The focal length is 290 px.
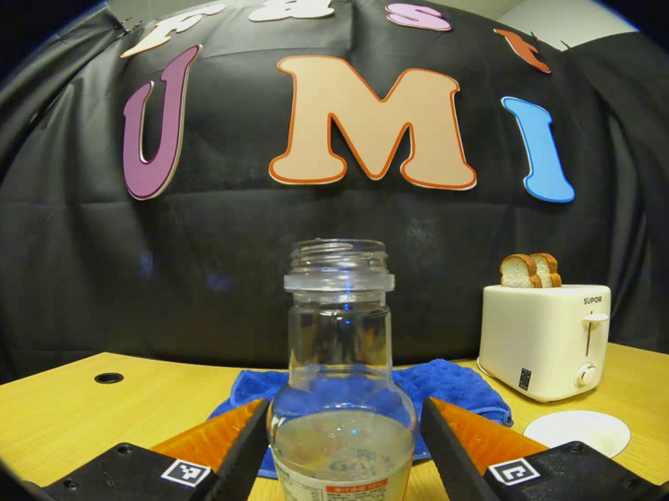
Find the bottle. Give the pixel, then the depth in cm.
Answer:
(341, 418), 8.7 cm

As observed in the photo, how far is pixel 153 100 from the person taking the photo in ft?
1.550

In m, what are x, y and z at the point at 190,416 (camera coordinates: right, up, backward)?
(-0.177, -0.217, -0.254)

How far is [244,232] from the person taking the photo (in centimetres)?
45.4

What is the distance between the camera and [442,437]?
0.093m

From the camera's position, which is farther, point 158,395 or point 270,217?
point 270,217

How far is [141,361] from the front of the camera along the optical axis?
42.5 cm

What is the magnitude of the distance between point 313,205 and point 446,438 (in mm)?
418

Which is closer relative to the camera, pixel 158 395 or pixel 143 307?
pixel 158 395

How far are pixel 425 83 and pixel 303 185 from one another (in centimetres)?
36.8

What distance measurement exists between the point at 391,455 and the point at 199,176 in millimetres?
516

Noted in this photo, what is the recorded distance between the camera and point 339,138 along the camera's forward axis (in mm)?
471

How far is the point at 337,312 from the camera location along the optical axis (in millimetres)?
96

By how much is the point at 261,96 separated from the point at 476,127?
0.424 m

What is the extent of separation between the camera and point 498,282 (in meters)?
0.457

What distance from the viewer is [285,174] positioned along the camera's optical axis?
45.5 cm

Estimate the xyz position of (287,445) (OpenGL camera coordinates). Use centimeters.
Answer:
(-2.0, -8.6, -8.6)
